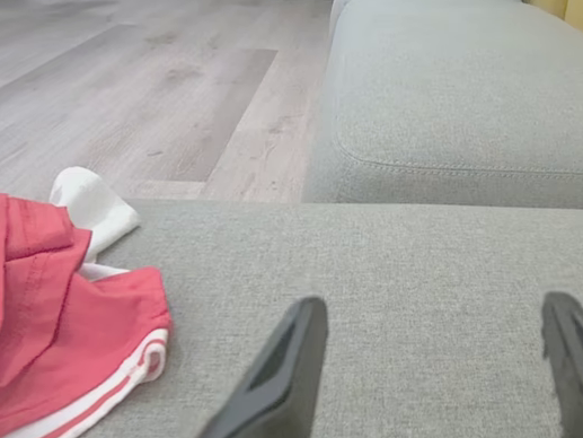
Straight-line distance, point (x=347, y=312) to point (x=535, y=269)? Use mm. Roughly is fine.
116

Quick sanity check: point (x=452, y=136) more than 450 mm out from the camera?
yep

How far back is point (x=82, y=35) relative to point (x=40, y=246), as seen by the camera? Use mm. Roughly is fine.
2227

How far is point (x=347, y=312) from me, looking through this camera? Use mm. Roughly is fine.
278

